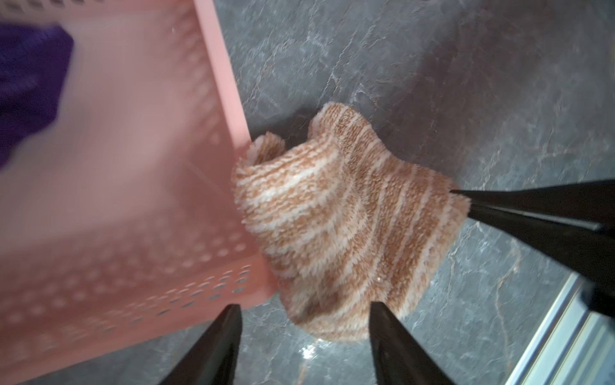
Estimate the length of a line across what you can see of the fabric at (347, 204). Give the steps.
Physical size ~ 12.5 cm
Edge pixels: (280, 298), (387, 150)
Apparent size = sqrt((387 - 280)**2 + (298 - 150)**2) = 183 px
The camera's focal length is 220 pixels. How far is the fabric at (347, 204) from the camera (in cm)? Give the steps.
Depth = focal length * physical size / apparent size = 220 * 12.5 / 183 = 15.0 cm
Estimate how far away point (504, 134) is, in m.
0.254
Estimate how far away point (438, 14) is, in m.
0.252
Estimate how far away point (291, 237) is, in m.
0.120
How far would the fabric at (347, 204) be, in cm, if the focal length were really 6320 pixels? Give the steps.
Depth = focal length * physical size / apparent size = 6320 * 12.5 / 183 = 431.7 cm
